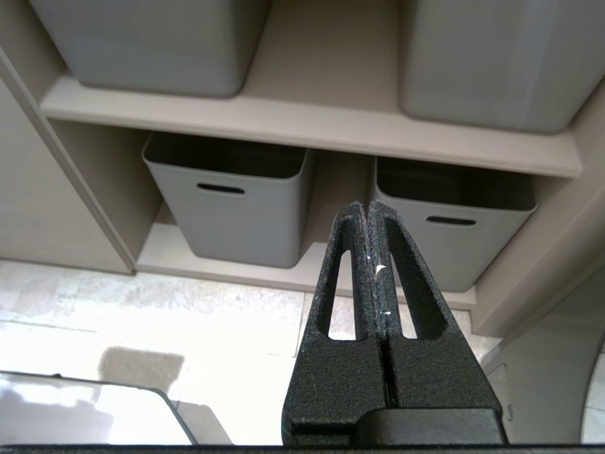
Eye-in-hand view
Is the gap between the camera and the spot at pixel 313,116 smaller than 1100 millimetres?
Answer: Yes.
Work out how far the spot at pixel 84,415 is from the camera's viewpoint. Measure in mm. No need to be exact.
Answer: Approximately 518 millimetres.
How far into the scene is the spot at pixel 171,198, counting from the camera? Measure in mm. No need to be exact.
Answer: Approximately 724 millimetres.
Find the distance between the spot at pixel 419,48 and the camera. Measure in mm. No need to be exact.
Answer: Approximately 464 millimetres.
How far does the camera sit from the spot at pixel 489,185? Measure in mm. No need to be exact.
Answer: Approximately 770 millimetres.
